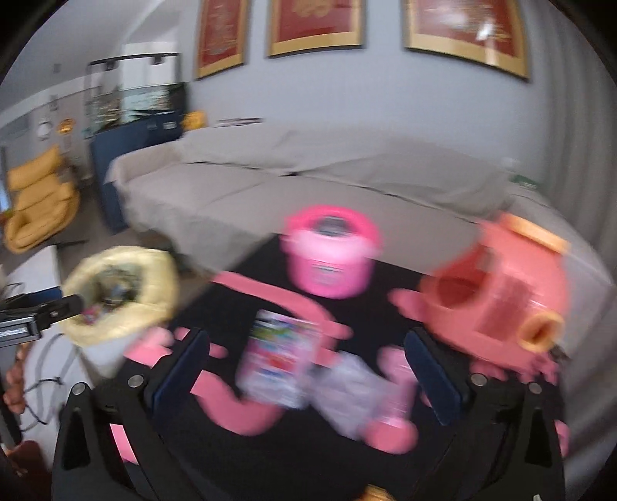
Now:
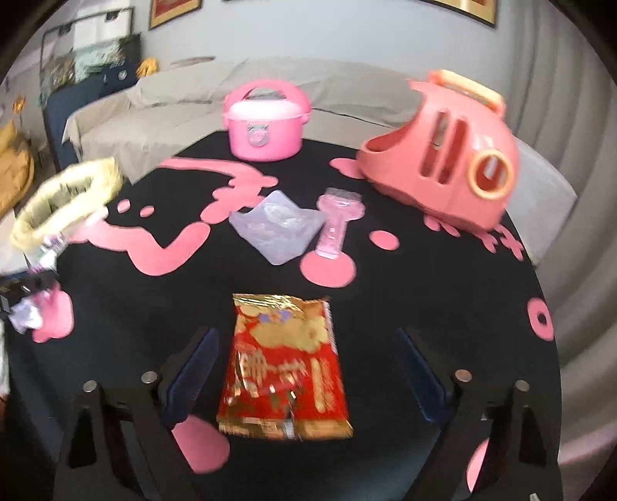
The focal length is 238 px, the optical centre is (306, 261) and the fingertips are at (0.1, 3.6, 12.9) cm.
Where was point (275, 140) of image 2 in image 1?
[344, 282]
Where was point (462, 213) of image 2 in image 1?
[510, 361]
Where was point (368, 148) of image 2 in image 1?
[435, 297]
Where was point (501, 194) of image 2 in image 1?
[547, 345]
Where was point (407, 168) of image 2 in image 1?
[469, 329]
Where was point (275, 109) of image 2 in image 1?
[345, 250]
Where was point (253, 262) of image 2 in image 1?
[324, 437]
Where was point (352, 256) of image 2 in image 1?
[415, 423]
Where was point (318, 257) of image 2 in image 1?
[384, 425]
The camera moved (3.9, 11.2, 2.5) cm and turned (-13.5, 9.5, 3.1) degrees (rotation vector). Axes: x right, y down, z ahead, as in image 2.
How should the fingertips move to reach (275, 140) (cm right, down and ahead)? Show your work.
Same point in image 1: (344, 282)
Lens distortion: too large to triangulate
Depth by eye ≈ 28.3 cm
Right of the camera ≈ -4.1 cm
Down from the camera ≈ -16.0 cm
From the fingertips = (right, down, depth) − fingertips = (-4.1, -16.0, 28.3) − (0.1, 3.6, 12.9) = (-4.2, -19.6, 15.4) cm
Would closing now pinch that exact spot? no
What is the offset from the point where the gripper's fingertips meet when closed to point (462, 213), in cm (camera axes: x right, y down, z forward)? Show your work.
Same point in image 1: (510, 361)
Lens distortion: too large to triangulate
Depth by eye ≈ 22.3 cm
Right of the camera ≈ 17.7 cm
Down from the camera ≈ -5.4 cm
From the fingertips = (right, down, depth) − fingertips = (17.7, -5.4, 22.3) − (0.1, 3.6, 12.9) = (17.6, -9.0, 9.4) cm
Would closing now pinch that exact spot? no
